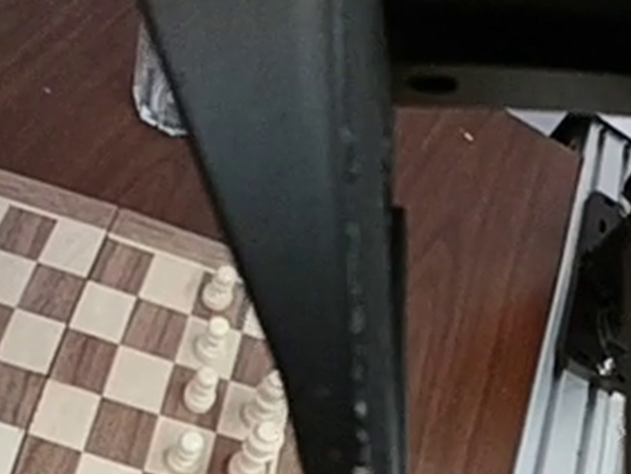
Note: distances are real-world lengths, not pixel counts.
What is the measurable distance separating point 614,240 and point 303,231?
0.535 metres

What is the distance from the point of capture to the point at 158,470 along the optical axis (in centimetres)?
34.0

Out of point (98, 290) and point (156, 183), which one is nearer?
point (98, 290)

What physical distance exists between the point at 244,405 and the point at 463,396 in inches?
5.92

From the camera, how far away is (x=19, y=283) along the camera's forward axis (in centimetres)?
37.7

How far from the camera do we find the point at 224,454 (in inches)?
14.00

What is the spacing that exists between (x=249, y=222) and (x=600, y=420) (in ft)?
1.540

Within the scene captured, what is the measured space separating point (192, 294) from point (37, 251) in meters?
0.088

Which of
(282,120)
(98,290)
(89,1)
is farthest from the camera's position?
(89,1)

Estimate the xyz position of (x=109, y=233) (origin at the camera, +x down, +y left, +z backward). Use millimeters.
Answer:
(-4, 115, -414)

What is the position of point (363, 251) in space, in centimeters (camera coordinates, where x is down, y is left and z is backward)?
(0.1, -0.4, -6.8)

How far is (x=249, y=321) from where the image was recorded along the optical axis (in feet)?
1.340

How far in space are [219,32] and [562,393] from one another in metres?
0.466

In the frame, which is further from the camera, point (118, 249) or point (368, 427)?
point (118, 249)

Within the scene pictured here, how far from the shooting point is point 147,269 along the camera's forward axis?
1.337 ft

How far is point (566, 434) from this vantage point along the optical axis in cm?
45.8

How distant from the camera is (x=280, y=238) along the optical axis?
6.7 cm

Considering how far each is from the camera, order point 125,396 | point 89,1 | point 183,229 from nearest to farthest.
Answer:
point 125,396
point 183,229
point 89,1

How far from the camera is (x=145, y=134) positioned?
1.660 feet

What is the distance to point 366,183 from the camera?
0.223 feet

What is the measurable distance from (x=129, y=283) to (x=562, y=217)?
36.1 cm

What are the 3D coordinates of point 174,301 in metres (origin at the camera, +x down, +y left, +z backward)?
(0.033, 0.075, -0.401)

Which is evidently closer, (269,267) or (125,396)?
(269,267)
